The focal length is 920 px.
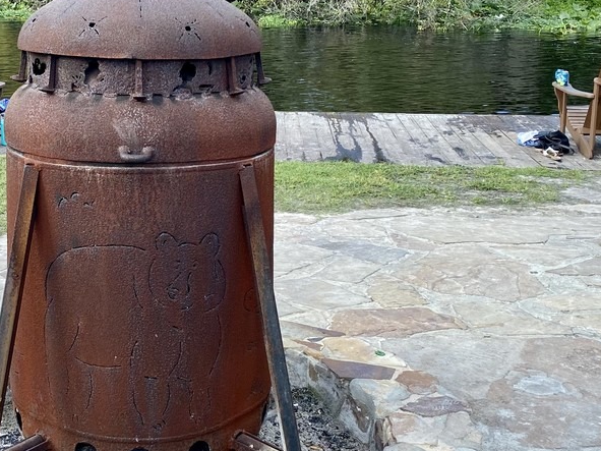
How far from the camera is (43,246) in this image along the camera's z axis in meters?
2.40

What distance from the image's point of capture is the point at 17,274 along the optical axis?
2.36 m

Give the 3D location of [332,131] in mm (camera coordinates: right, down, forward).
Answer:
(321, -984, 9722)

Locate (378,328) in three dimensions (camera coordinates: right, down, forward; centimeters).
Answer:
(35, 47, 431)

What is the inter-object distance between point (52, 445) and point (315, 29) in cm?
2122

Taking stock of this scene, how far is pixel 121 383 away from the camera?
2.47 meters

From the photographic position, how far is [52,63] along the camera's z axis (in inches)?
92.5

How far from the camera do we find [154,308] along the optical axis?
2419mm

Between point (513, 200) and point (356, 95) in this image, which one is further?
point (356, 95)

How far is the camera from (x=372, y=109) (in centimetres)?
1264

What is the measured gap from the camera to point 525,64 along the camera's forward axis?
17.7 m

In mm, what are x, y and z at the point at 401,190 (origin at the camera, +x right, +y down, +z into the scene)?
(753, -264, 7106)

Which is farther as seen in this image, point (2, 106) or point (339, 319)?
point (2, 106)

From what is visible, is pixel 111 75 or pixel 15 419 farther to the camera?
pixel 15 419

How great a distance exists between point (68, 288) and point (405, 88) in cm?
1282

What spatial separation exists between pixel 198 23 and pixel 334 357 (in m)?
1.54

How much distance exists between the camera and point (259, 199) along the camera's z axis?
8.25ft

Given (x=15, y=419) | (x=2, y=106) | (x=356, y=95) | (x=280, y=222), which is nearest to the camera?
(x=15, y=419)

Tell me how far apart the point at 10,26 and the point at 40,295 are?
2207 centimetres

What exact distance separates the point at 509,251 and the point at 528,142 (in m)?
4.01

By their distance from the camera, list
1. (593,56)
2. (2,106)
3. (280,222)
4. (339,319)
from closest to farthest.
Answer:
(339,319)
(280,222)
(2,106)
(593,56)

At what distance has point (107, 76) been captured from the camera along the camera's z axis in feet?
7.60

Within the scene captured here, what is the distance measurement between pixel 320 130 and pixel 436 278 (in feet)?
16.0
